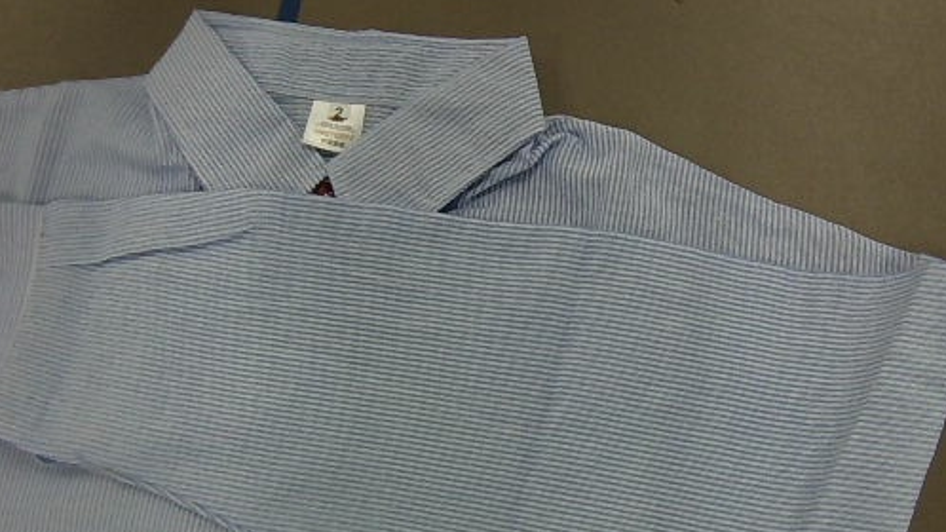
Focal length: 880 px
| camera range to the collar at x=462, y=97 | 40 cm. |
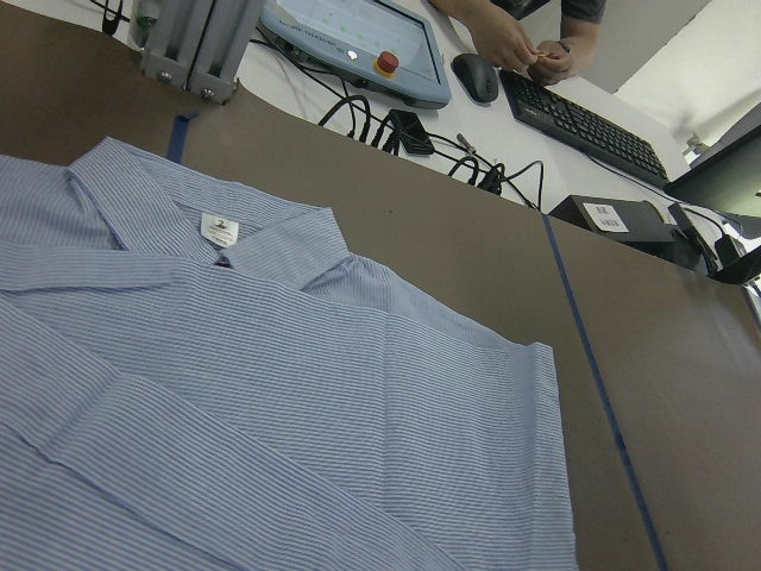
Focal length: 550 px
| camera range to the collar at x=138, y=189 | 36 cm. |
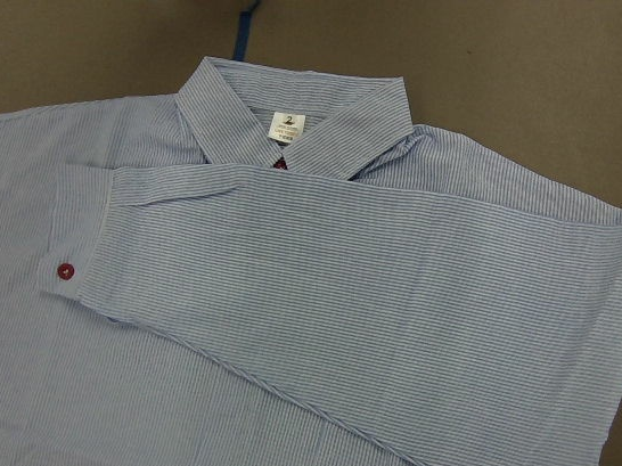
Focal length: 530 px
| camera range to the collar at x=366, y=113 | 40 cm. |
